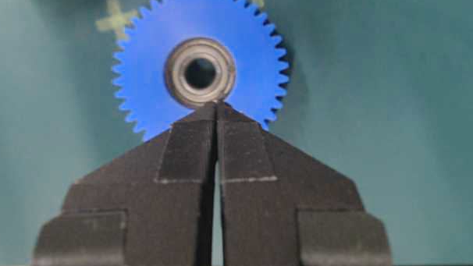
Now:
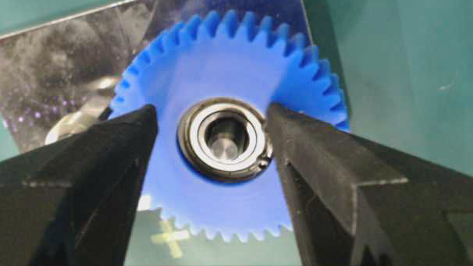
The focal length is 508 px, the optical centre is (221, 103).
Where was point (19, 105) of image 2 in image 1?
out of view
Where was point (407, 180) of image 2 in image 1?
on the gripper
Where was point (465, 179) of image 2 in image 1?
on the gripper
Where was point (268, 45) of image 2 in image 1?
moved
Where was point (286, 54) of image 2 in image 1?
moved
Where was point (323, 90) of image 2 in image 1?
moved
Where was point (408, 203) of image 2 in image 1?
on the gripper
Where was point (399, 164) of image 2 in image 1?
on the gripper
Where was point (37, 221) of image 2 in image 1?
on the gripper
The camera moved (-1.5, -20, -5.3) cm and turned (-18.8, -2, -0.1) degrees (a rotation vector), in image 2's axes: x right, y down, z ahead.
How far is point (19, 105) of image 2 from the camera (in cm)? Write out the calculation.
Match in image 1: out of view, so can't triangulate
Depth by eye ≈ 23.9 cm
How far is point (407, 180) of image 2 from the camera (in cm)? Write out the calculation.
Match in image 1: it moves with the camera, so can't triangulate
Depth by eye ≈ 9.1 cm
